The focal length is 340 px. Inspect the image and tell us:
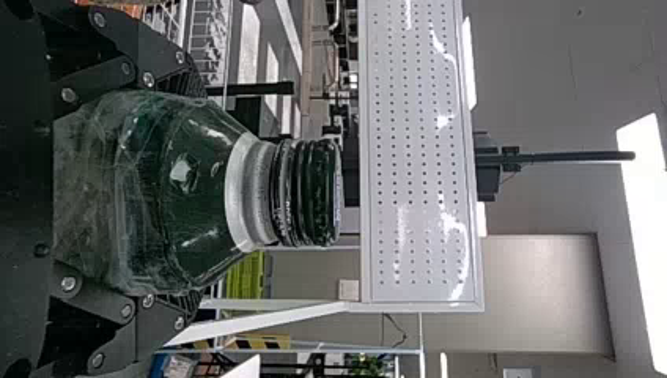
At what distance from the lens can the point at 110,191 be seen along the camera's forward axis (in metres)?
0.095

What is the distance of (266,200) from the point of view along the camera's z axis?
0.107 metres
